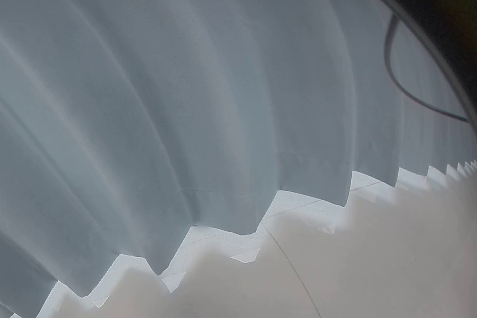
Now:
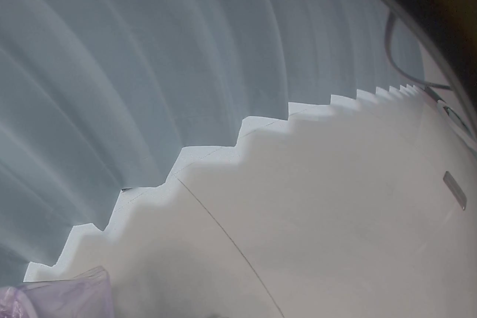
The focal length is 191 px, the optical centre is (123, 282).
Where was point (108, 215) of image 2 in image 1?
[170, 254]
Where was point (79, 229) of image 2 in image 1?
[127, 260]
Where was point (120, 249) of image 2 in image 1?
[176, 306]
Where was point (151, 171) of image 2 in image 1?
[245, 214]
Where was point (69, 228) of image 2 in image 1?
[114, 256]
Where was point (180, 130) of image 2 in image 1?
[282, 166]
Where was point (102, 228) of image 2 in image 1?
[157, 269]
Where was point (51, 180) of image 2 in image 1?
[107, 192]
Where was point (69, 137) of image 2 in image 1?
[146, 137]
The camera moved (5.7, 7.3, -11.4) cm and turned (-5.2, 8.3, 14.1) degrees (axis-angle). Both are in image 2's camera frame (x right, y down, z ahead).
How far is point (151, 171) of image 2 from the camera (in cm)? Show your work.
In image 1: (245, 214)
Lens distortion: too large to triangulate
Estimated depth: about 39.4 cm
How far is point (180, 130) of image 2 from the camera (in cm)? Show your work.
In image 1: (282, 166)
Lens distortion: too large to triangulate
Estimated depth: about 38.9 cm
